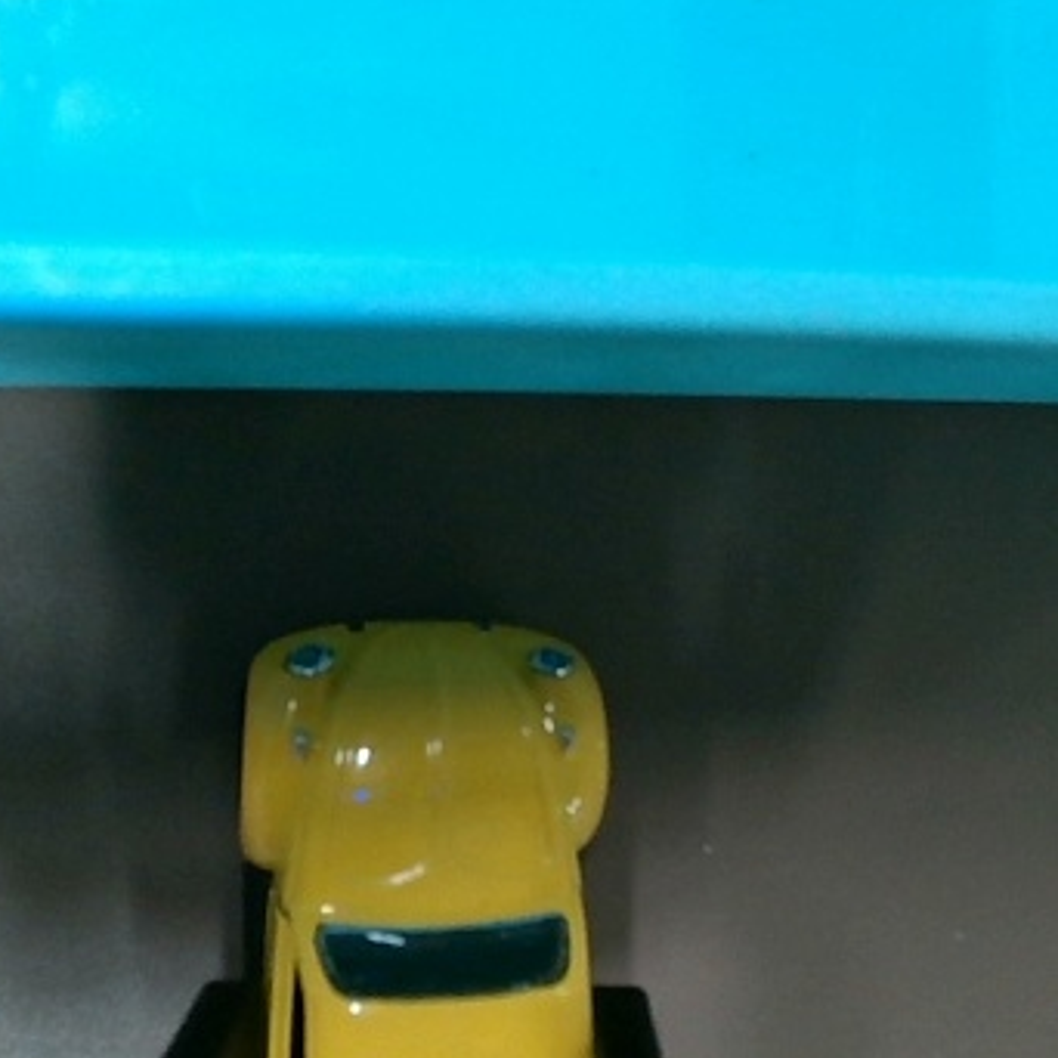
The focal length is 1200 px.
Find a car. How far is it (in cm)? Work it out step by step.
Position in the image: (428, 759)
Edges: (268, 989), (590, 987)
Apparent size = √((590 - 268)² + (989 - 987)²) = 322 px
Physical size ≈ 3.8 cm
Depth = focal length · physical size / apparent size = 1200 · 3.8 / 322 = 14.2 cm
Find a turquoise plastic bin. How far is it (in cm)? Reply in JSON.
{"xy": [1047, 134], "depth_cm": 18.8}
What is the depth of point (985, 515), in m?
0.191
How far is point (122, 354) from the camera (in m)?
0.122
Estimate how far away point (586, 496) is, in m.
0.176
